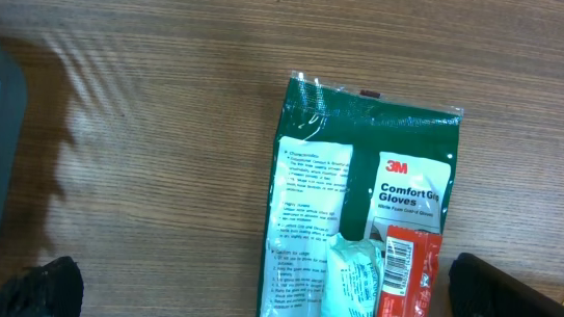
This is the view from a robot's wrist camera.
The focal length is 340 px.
Query: From the viewpoint of this shot, is the surface at [370, 142] under 300 millimetres away?
Result: Yes
Query: I need to know if the surface at [44, 12] is closer than 160 millimetres to the camera.
Result: No
Query: how far between the surface at [136, 12] and the surface at [44, 12]
In millimeters, please. Say it as you would aloud.
Result: Sixty-two millimetres
Query: Report the depth value at the surface at [136, 12]. In millimeters, please. Say it as you would aloud.
Result: Two hundred thirty-seven millimetres
Query: Depth check: which is nearer the camera, the surface at [495, 314] or the surface at [273, 103]?
Result: The surface at [495, 314]
Query: From where this photo was taken, how far away is the surface at [524, 209], in millimeters? Say it as you would aloud.
Result: Two hundred seventy-two millimetres
